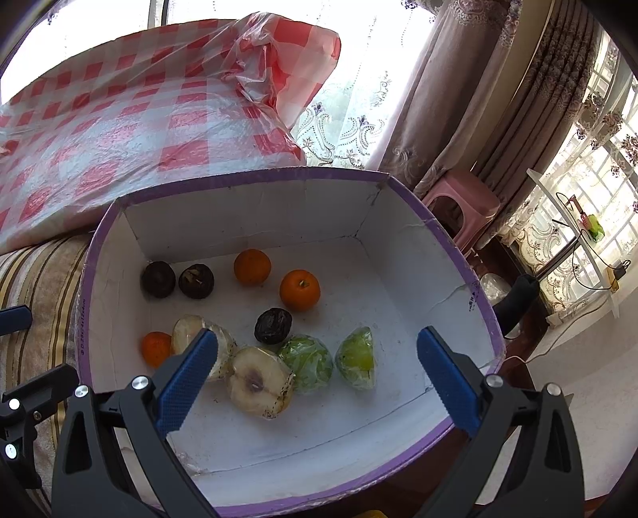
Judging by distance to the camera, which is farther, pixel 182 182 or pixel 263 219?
pixel 263 219

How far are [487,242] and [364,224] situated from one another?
1.323m

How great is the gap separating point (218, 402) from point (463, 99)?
3.605 feet

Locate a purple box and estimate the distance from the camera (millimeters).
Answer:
[459, 255], 220 millimeters

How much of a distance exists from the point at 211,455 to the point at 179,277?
19.4 cm

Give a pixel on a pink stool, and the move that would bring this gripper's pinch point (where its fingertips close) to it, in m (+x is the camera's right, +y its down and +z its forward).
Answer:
(463, 203), offset (0.601, -0.280, 0.745)

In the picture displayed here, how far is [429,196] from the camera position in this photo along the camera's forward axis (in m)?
1.008

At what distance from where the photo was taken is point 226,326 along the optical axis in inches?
9.44

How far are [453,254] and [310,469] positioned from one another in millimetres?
235

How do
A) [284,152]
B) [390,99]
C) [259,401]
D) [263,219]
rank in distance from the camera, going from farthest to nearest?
[390,99]
[263,219]
[284,152]
[259,401]

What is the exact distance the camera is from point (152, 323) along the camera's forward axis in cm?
21.7

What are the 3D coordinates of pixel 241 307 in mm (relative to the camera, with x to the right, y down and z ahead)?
(-84, 49, 257)

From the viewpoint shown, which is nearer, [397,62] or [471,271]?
[471,271]

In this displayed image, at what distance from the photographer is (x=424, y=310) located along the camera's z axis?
0.869ft

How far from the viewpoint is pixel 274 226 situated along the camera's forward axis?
0.285 metres

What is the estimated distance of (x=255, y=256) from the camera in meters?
0.262

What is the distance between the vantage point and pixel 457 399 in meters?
0.066

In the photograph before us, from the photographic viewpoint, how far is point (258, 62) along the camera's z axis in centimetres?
30.0

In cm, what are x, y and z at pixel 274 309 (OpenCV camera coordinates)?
(-4.3, 4.8, 24.2)
